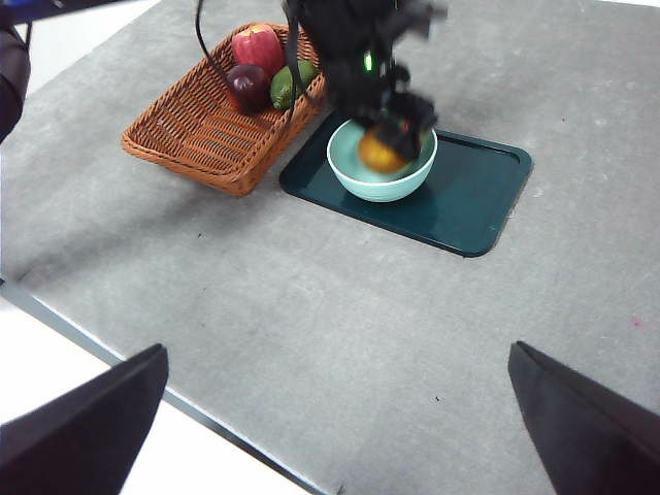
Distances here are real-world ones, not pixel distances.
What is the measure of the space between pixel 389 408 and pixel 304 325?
114 mm

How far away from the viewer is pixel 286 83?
605 millimetres

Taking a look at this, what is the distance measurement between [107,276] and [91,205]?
0.424 feet

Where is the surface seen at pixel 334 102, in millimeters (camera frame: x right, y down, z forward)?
(-3, -144, 468)

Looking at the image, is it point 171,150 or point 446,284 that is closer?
point 446,284

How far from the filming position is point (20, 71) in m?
0.392

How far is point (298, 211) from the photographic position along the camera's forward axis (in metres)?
0.545

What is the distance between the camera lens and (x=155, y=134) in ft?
2.001

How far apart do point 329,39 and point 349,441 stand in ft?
1.137

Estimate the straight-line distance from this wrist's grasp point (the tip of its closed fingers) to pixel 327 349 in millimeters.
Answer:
321

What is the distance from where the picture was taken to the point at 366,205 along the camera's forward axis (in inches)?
20.86

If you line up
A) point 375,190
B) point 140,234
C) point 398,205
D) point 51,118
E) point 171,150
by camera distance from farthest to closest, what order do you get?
point 51,118 > point 171,150 > point 140,234 > point 398,205 > point 375,190

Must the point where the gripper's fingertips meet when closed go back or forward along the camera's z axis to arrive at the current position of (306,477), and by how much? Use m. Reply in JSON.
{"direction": "forward", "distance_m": 0.251}

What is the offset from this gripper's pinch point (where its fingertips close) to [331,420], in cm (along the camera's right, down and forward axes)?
(-0.7, 11.9, 27.5)

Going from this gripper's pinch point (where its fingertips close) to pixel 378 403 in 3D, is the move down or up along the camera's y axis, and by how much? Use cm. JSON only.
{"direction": "down", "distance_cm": 10.6}

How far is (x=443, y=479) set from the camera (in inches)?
14.13

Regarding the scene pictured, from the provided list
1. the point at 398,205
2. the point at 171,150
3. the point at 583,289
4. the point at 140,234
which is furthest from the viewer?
the point at 171,150

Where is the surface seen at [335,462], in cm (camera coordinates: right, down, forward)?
(-0.2, 17.5, 37.8)

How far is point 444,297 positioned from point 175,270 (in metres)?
0.294

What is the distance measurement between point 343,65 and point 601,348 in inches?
13.24

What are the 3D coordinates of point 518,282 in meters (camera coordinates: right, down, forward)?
(0.173, 0.035, 0.448)

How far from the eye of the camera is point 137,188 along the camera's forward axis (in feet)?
2.006

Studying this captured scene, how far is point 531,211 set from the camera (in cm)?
49.4

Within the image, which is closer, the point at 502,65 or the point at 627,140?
the point at 627,140

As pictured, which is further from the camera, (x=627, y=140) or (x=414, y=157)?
(x=627, y=140)

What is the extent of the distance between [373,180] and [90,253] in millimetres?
347

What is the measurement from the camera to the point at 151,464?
401 mm
